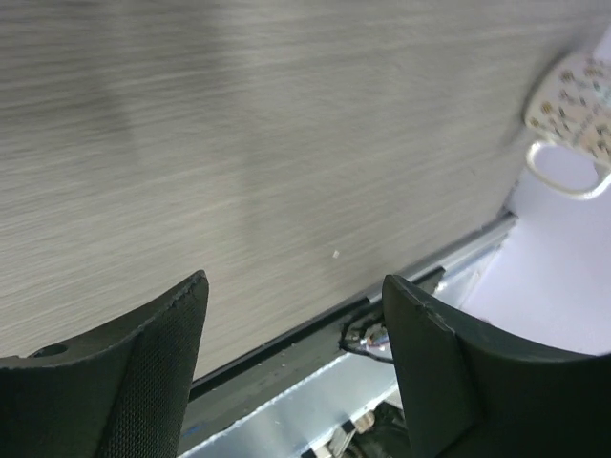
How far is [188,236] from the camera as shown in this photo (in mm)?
235

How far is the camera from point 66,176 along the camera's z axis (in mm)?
169

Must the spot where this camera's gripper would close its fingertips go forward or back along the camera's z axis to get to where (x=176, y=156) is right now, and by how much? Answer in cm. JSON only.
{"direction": "forward", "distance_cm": 4.6}

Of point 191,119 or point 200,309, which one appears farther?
point 191,119

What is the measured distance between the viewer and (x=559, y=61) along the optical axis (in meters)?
0.38

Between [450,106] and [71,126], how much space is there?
11.05 inches

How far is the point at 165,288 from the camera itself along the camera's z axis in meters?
0.25

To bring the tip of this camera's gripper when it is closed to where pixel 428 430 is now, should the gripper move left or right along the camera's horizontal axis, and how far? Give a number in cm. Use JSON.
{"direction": "right", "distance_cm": 3.5}

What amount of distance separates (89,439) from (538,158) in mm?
708

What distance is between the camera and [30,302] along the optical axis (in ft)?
0.65

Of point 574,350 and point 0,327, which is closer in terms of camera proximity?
point 0,327

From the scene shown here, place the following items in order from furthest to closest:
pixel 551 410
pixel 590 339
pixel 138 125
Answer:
pixel 590 339 → pixel 138 125 → pixel 551 410

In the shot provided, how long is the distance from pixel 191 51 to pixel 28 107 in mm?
69

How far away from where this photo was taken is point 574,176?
0.58 meters

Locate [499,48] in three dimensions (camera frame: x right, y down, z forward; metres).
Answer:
(0.160, -0.151, 0.306)

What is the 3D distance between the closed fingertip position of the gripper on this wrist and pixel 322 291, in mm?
249

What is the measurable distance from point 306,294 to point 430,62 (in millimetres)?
233

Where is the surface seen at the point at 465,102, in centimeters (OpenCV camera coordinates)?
(14.0, -11.3, 32.7)

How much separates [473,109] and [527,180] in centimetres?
37.5

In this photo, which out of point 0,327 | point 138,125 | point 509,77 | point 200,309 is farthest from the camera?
point 509,77

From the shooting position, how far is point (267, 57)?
7.50 inches

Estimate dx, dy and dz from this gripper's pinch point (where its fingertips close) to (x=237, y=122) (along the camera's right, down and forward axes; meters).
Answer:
(-0.034, -0.077, 0.055)

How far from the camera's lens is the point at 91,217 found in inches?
7.41

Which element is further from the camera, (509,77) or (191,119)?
(509,77)

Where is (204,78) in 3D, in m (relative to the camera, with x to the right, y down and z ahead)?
(-0.049, -0.073, 0.178)

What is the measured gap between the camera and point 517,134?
43.9 cm

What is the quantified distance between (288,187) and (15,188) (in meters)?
0.15
